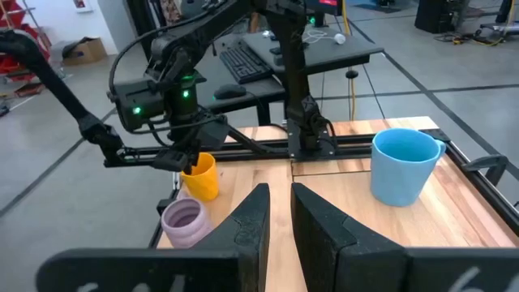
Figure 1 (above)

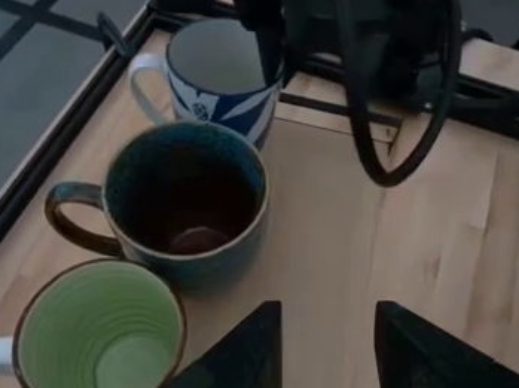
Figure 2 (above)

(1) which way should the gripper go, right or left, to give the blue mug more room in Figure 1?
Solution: Left
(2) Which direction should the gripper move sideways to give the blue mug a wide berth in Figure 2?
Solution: Right
